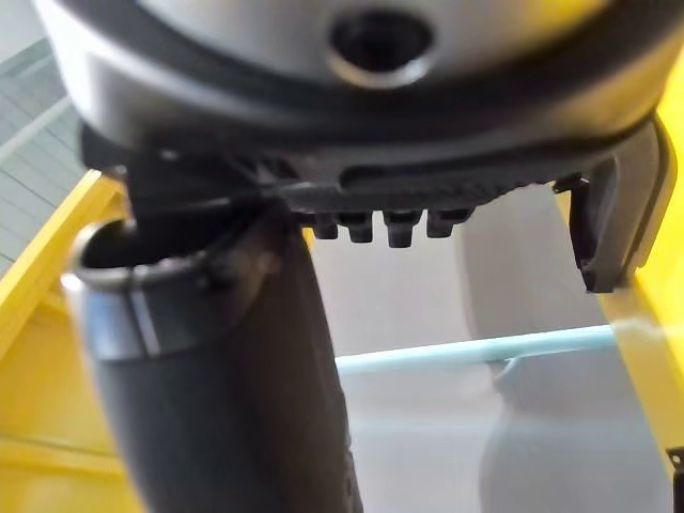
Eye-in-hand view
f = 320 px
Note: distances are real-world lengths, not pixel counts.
The distance from the point at (306, 363) to the point at (122, 125) is 0.050 m.
The image puts the point at (230, 221) at a depth of 0.053 m.
The depth of the point at (319, 426) is 0.067 m.
Relative to the camera, the point at (306, 363) sits at a depth of 0.064 m.
The point at (450, 137) lies at roughly 0.046 m from the camera.
The point at (122, 125) sits 0.046 m from the camera.
